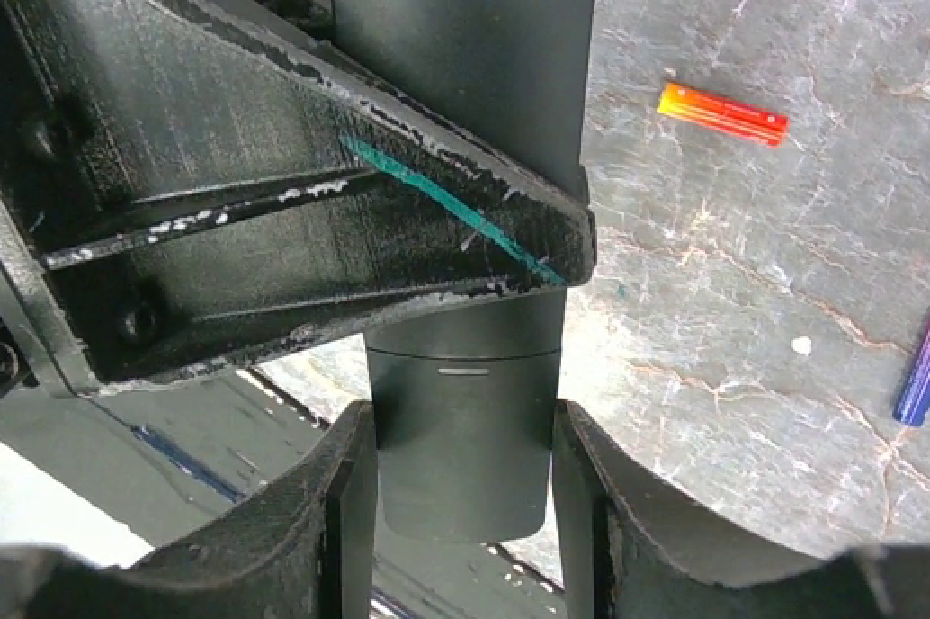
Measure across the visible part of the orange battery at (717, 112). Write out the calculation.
Actual span ≈ 4.3 cm
Endpoints: (661, 97), (785, 132)
Span in the image = √((785 − 661)² + (132 − 97)²) = 129 px
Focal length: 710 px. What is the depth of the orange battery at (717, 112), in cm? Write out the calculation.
Depth = focal length × actual span / span in the image = 710 × 4.3 / 129 = 23.7 cm
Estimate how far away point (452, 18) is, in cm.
9.6
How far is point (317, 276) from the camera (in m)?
0.113
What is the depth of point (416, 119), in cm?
9.9
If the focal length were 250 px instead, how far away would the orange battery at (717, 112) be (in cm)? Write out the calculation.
Depth = focal length × actual span / span in the image = 250 × 4.3 / 129 = 8.3 cm
